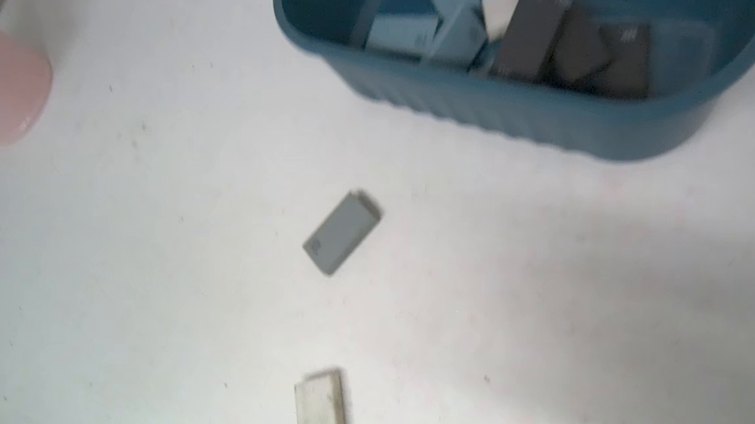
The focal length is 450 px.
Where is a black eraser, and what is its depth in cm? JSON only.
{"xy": [521, 60], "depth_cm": 22.2}
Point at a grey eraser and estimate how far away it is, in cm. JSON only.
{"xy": [350, 222], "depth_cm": 26.8}
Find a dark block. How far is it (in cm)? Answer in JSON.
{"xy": [623, 80], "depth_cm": 22.6}
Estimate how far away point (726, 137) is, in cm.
21.9
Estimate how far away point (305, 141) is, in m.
0.305
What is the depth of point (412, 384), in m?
0.241
